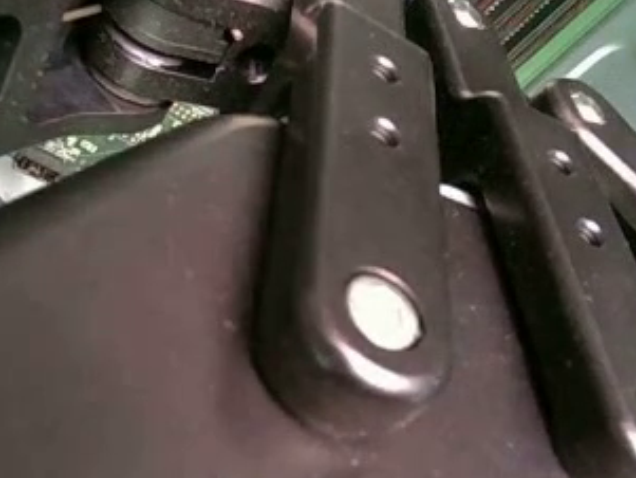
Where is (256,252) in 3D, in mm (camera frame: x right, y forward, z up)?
(-6, 80, -1)

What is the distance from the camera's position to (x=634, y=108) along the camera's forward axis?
0.678 feet

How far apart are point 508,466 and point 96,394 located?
3.8cm

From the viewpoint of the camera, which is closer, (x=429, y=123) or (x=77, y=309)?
(x=77, y=309)

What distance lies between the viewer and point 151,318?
69mm

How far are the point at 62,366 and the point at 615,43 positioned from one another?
0.638 feet

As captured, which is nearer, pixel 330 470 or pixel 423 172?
pixel 330 470

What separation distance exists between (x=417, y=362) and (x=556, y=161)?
0.151 feet

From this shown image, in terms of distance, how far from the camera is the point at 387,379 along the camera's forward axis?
0.218 ft

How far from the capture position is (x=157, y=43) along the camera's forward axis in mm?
119

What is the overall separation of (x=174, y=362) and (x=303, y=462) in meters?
0.013

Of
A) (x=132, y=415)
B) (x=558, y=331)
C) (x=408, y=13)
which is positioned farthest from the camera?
(x=408, y=13)

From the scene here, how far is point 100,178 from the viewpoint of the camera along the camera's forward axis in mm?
79

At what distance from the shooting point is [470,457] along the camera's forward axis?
0.246ft

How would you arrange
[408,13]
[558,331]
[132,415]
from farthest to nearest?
[408,13]
[558,331]
[132,415]

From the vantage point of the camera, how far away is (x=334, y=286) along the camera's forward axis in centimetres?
7.0

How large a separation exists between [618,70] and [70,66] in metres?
0.150

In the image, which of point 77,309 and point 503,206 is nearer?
point 77,309

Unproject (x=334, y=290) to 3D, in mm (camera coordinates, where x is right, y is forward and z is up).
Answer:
(1, 70, -4)

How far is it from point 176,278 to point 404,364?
0.021 m

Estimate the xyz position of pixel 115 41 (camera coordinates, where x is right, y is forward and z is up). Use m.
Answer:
(-0.028, 0.117, 0.027)

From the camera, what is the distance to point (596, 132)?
12.4cm

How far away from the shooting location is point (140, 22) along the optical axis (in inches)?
4.60
